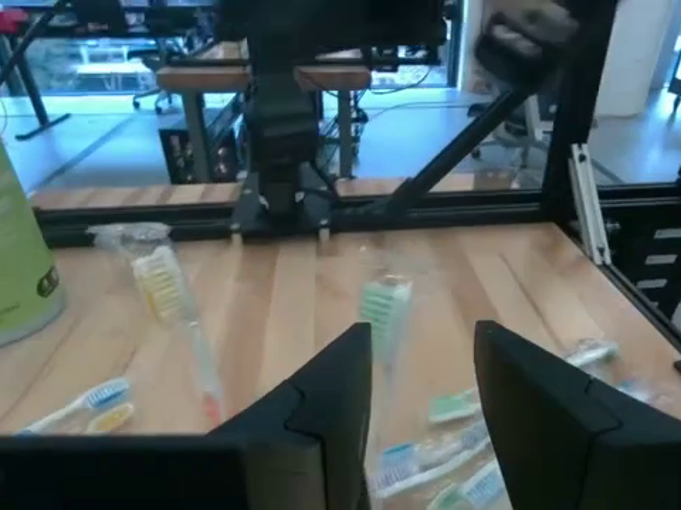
What is the distance between the camera and the toothbrush @ (101,397)?
Answer:
~34.0 cm
In the wrist camera's image, what's the vertical gap between the toothbrush @ (101,397) and the gripper's pointing direction?
Answer:
down: 15.8 cm
right of the claw: the toothbrush @ (101,397)? Write 1 for yes and 0 for no.
Answer:
0
